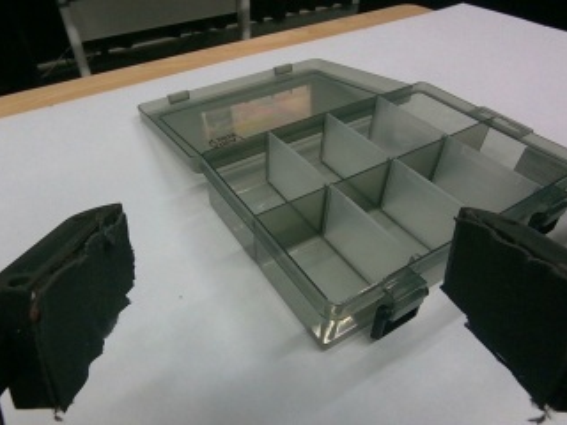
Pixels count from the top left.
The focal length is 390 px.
> Which object has the greater depth, the spot at pixel <277, 71> or the spot at pixel <62, 381>?
spot at pixel <277, 71>
> Which object has the greater depth, the spot at pixel <158, 78> or the spot at pixel <436, 193>?
spot at pixel <158, 78>
> Which object has the greater depth, the spot at pixel <222, 289> or the spot at pixel <367, 305>?
spot at pixel <222, 289>
> Now find how far the spot at pixel <233, 131> is from the spot at pixel <62, 381>. (Unit: inches) Digits only.
11.1
> If I'm looking through this camera, how far away is the spot at pixel <233, 131>? (Unit: inches) Digits only.
12.8
